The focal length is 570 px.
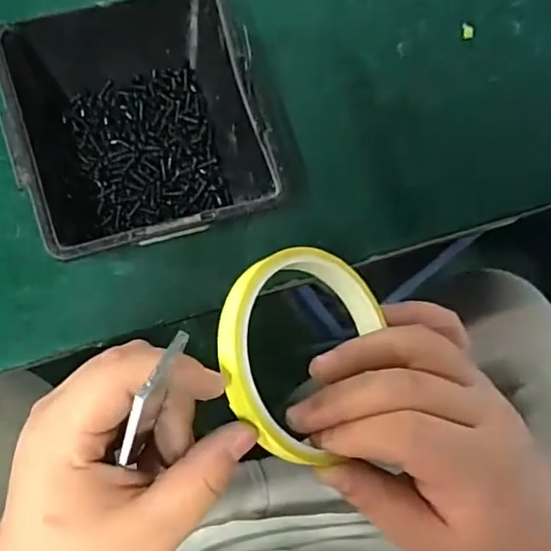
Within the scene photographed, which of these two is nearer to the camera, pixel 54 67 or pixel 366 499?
pixel 366 499

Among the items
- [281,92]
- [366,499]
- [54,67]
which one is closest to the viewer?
[366,499]

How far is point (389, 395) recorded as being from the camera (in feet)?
0.732

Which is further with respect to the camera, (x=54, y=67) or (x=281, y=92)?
(x=281, y=92)

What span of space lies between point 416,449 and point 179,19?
10.13 inches

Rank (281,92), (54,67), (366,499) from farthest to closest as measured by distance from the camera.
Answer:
(281,92) → (54,67) → (366,499)

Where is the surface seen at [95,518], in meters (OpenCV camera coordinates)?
(-0.065, 0.087, 0.187)

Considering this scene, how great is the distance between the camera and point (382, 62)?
1.273 ft

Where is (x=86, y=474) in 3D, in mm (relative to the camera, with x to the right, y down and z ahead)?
(-67, 71, 188)

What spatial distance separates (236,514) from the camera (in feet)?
1.346

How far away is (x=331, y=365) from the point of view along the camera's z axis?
248mm

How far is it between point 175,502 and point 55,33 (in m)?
0.249

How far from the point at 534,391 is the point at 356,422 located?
34.9cm

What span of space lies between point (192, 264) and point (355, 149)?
0.122m

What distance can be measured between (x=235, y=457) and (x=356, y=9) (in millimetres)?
302

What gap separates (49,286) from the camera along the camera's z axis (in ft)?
1.002

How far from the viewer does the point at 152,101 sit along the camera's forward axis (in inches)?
13.20

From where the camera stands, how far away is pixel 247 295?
22.7 centimetres

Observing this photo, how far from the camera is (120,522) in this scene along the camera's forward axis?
7.48 inches

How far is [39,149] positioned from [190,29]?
10.6cm

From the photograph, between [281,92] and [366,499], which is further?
[281,92]

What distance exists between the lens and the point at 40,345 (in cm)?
29.8

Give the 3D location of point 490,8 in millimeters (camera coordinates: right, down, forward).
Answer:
(132, -164, 418)
